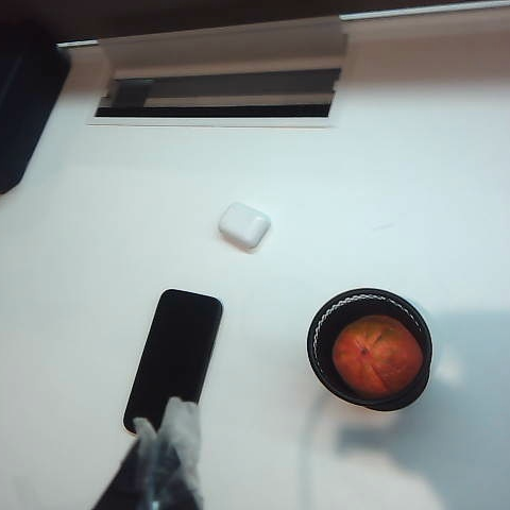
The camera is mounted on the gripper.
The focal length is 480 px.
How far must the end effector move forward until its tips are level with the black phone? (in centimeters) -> 34.4 cm
